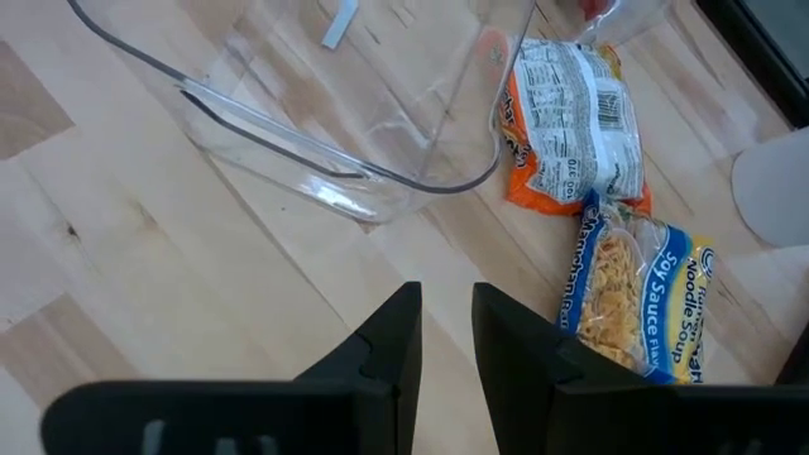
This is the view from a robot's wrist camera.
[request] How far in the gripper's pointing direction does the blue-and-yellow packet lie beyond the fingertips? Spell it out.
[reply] Fourteen centimetres
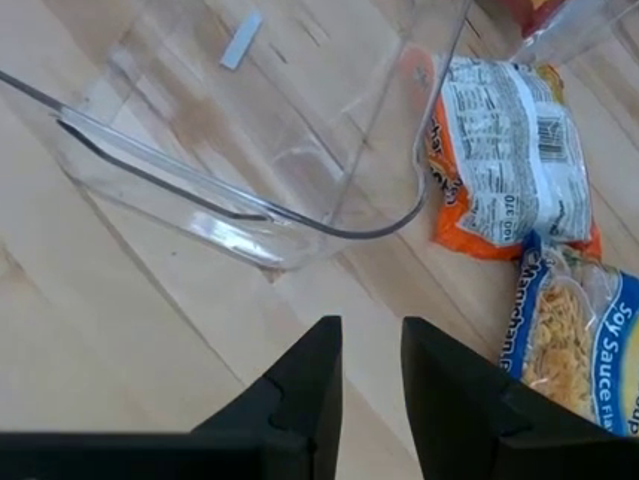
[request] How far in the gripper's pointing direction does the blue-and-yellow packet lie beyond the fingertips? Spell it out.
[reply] Fourteen centimetres
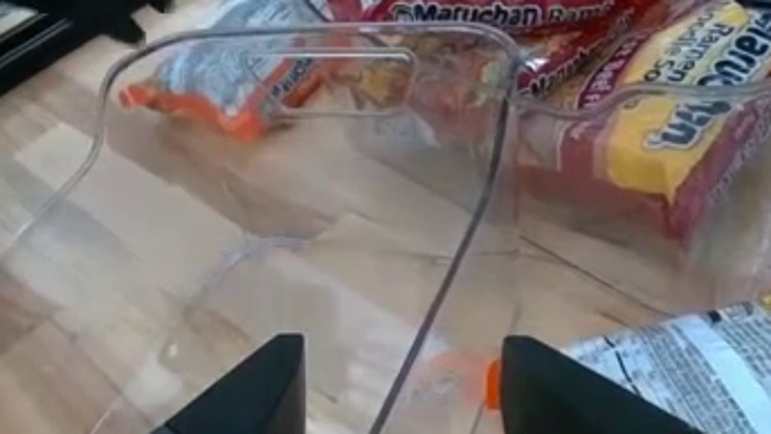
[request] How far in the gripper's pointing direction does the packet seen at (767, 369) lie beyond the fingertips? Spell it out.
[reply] Eight centimetres
